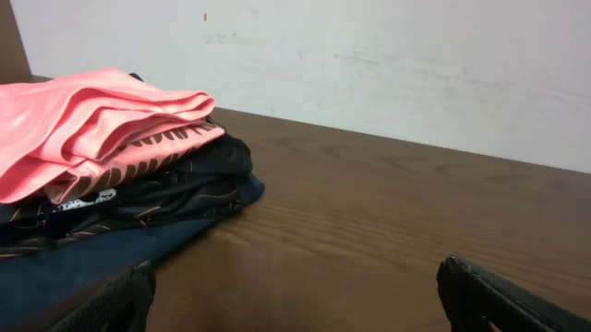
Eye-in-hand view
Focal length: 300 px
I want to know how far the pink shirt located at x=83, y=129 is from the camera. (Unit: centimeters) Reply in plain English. The pink shirt located at x=83, y=129 has a depth from the camera of 20 cm.
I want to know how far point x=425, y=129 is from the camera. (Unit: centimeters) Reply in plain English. Point x=425, y=129 has a depth from the camera of 61 cm.
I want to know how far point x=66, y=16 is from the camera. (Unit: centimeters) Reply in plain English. Point x=66, y=16 has a depth from the camera of 55 cm.
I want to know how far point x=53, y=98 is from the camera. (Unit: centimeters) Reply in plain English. Point x=53, y=98 has a depth from the camera of 21 cm.
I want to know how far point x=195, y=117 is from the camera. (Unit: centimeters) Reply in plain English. Point x=195, y=117 has a depth from the camera of 29 cm.
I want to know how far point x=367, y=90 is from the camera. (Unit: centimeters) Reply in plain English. Point x=367, y=90 has a depth from the camera of 58 cm.
